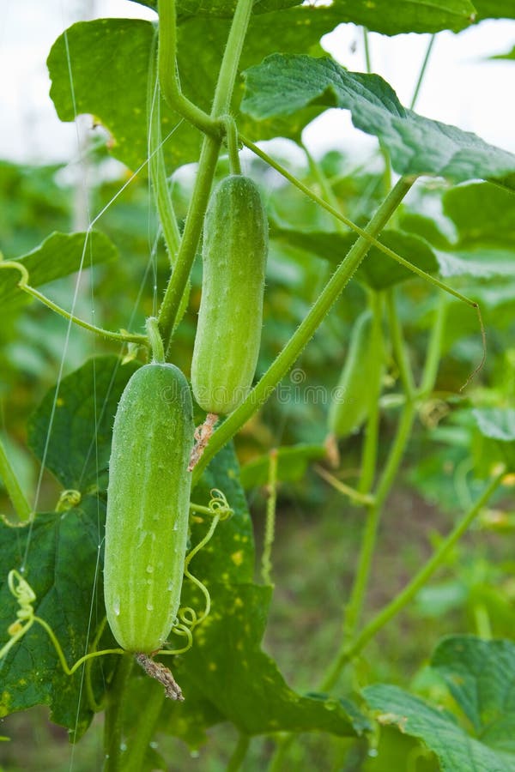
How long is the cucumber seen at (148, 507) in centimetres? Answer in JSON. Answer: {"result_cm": 12.0}
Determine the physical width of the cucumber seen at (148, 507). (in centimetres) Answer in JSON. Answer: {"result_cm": 3.2}
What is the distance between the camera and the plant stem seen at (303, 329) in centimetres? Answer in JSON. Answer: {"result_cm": 57.6}
